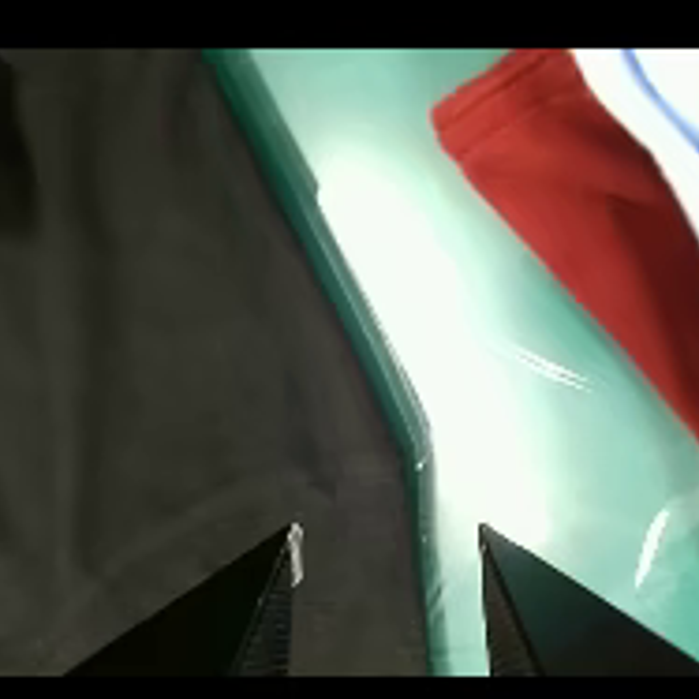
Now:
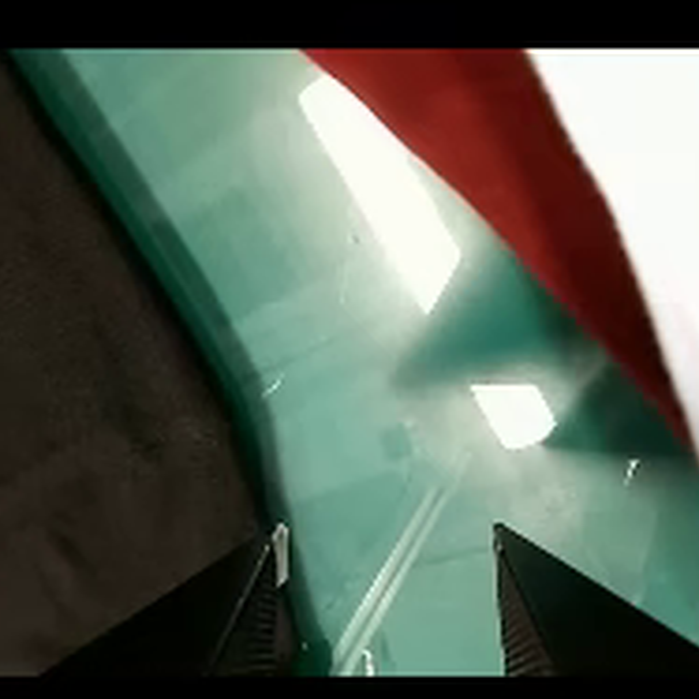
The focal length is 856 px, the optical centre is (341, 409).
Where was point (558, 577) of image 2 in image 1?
on the gripper
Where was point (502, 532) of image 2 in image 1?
on the gripper
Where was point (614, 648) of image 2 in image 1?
on the gripper
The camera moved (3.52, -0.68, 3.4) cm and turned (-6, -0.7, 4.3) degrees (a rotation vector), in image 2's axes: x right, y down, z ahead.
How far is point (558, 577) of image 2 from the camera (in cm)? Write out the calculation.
In image 1: it moves with the camera, so can't triangulate
Depth by eye: about 16.4 cm
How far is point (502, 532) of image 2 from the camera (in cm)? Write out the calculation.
In image 1: it moves with the camera, so can't triangulate
Depth by eye: about 19.1 cm
